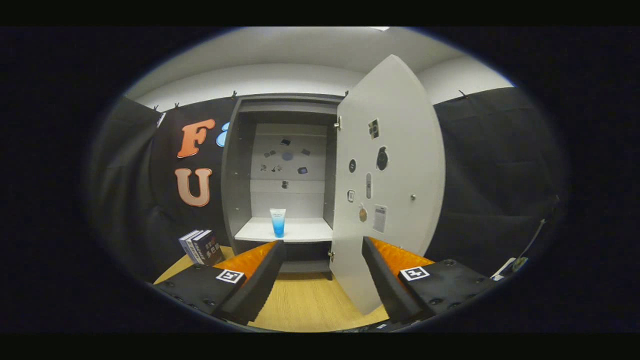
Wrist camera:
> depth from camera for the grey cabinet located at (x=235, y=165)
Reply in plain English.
Seen from the camera, the grey cabinet located at (x=235, y=165) lies at a depth of 0.541 m.
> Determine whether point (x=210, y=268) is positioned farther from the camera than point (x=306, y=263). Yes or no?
No.
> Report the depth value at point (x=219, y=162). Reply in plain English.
The depth of point (x=219, y=162) is 0.815 m.
